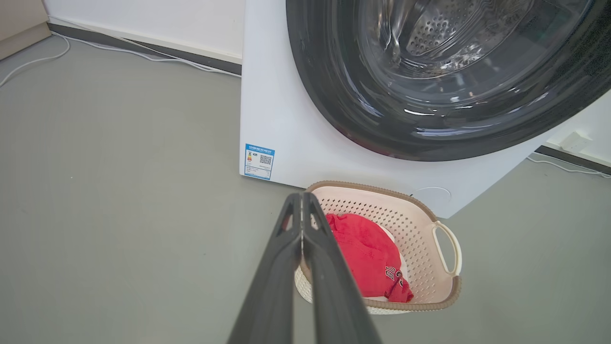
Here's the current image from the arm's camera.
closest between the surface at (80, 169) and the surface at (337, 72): The surface at (337, 72).
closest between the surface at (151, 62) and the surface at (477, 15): The surface at (477, 15).
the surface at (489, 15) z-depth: 34.7 cm.
